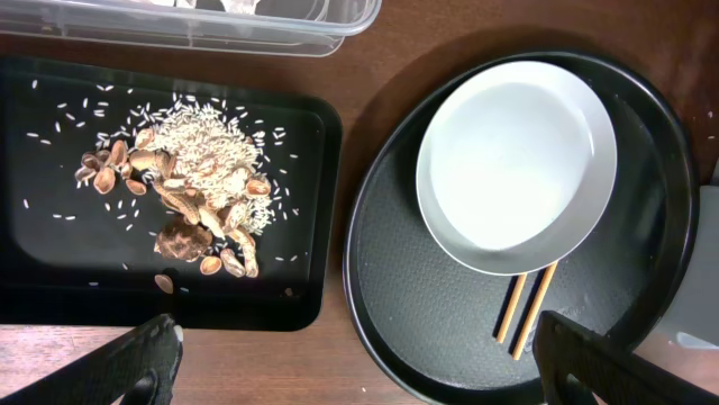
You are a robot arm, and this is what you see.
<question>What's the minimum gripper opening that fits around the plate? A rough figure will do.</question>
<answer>Around 19 cm across.</answer>
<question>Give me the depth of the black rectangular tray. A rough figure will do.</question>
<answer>That's 29 cm.</answer>
